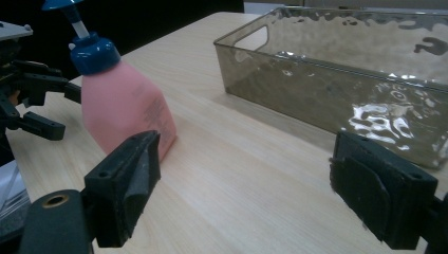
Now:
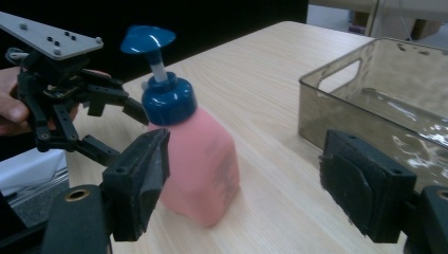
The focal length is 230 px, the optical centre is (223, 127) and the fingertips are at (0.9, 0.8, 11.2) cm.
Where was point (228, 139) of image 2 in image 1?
[155, 88]
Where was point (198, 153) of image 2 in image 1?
[125, 95]
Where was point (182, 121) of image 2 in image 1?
[106, 70]
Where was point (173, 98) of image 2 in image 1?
[96, 50]
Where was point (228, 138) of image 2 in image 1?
[155, 87]
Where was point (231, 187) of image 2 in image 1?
[168, 133]
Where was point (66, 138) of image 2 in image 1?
[6, 115]
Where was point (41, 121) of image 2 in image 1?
out of view
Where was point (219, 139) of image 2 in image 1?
[144, 85]
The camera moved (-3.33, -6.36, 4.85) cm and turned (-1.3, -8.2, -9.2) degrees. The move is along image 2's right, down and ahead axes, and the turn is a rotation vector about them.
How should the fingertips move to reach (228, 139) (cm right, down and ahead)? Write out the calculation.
Match in image 1: (155, 88)
Lens distortion: small
With the camera's turn undone = (155, 88) rotated by (1.3, 8.2, 9.2) degrees = (196, 76)
Parallax in y = 76 - 139 = -63 px
Pixels from centre = 76 - 127 = -51 px
Depth = (focal length · move down - pixels from centre · move ahead) / parallax = (230 · (-6.36) - (-51) · 4.85) / (-63) = (-1462.8 - (-247.35)) / (-63) = -1215.45 / (-63) = 19.3 cm
Right of the camera = (x - centre x) · depth / focal length = (228 - 223) · 19.3 / 230 = 0.4 cm
Down from the camera = (y - centre y) · depth / focal length = (139 - 127) · 19.3 / 230 = 1.0 cm
From the fingertips = (right, down, depth) - fingertips = (0.4, 1.0, 19.3) - (0.9, 0.8, 11.2) = (-0.5, 0.2, 8.1) cm
Between the fingers? no
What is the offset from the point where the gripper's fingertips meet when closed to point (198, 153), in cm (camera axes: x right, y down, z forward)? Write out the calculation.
Match in image 1: (125, 95)
Lens distortion: small
With the camera's turn undone = (125, 95) rotated by (1.3, 8.2, 9.2) degrees = (168, 79)
Parallax in y = 79 - 153 = -74 px
Pixels from centre = 79 - 127 = -48 px
Depth = (focal length · move down - pixels from centre · move ahead) / parallax = (230 · (-6.36) - (-48) · 4.85) / (-74) = (-1462.8 - (-232.8)) / (-74) = -1230 / (-74) = 16.6 cm
Right of the camera = (x - centre x) · depth / focal length = (198 - 223) · 16.6 / 230 = -1.8 cm
Down from the camera = (y - centre y) · depth / focal length = (153 - 127) · 16.6 / 230 = 1.9 cm
From the fingertips = (right, down, depth) - fingertips = (-1.8, 1.9, 16.6) - (0.9, 0.8, 11.2) = (-2.7, 1.1, 5.4) cm
Between the fingers? no
